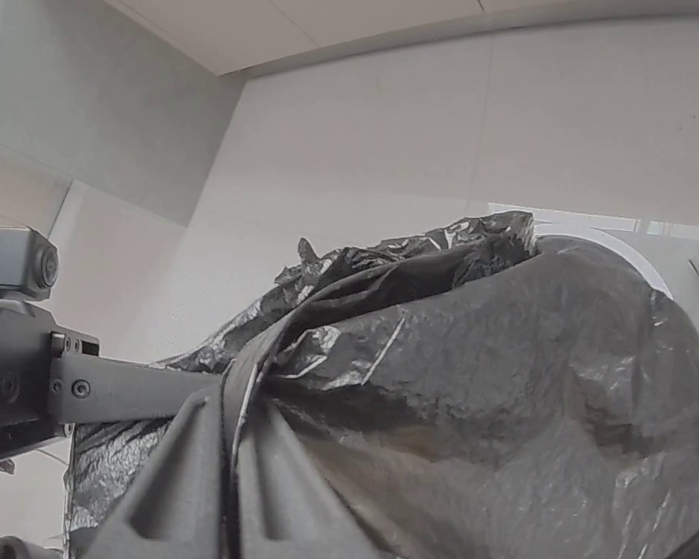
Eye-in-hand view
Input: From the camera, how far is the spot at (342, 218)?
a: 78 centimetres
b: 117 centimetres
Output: a: 78 centimetres
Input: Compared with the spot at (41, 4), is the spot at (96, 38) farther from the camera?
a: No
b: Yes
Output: b: Yes
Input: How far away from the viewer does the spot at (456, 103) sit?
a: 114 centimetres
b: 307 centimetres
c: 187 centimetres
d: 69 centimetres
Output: d: 69 centimetres
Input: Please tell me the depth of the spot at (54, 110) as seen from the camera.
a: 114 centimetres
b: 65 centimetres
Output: b: 65 centimetres
